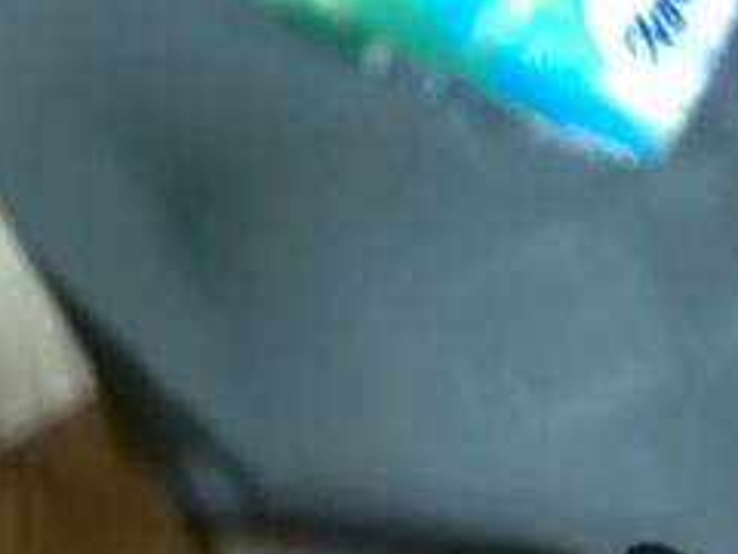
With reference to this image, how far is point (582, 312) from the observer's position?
0.635ft

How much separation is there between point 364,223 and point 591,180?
1.63 inches

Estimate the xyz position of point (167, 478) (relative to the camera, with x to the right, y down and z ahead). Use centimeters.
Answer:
(-3.7, 3.7, 18.1)

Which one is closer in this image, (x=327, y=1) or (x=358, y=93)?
(x=327, y=1)

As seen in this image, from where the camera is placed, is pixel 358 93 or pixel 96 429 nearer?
pixel 96 429

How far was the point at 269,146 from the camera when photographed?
0.180 meters

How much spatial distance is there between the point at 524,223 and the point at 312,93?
4.5cm

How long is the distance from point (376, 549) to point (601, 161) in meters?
0.081

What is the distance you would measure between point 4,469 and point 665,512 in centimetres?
11.9

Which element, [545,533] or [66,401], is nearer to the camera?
[66,401]

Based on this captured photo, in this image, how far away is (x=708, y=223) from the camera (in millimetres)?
196

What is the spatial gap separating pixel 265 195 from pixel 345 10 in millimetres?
39

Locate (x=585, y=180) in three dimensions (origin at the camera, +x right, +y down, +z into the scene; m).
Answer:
(0.037, -0.018, 0.192)

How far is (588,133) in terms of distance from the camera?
169 millimetres

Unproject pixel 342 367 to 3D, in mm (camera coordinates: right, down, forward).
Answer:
(-6, 16, 186)

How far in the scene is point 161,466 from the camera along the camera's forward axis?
18.0cm

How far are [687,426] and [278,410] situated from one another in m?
0.074

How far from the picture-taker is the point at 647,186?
0.636ft

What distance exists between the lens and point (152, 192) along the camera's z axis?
0.578 ft

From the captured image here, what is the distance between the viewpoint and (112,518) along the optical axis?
0.158 m

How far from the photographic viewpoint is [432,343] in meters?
0.189
